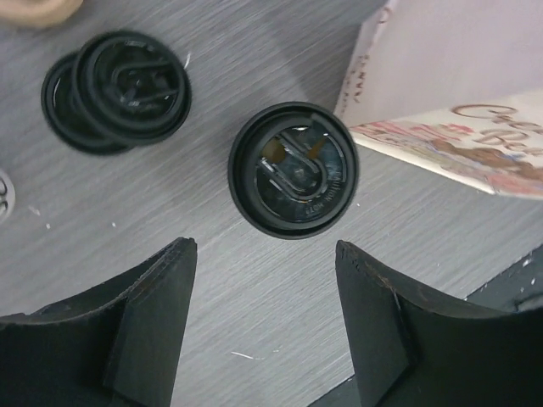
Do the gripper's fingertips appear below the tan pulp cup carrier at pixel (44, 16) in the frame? Yes.
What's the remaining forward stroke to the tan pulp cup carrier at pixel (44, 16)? 16.4 centimetres.
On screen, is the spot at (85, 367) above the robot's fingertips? No.
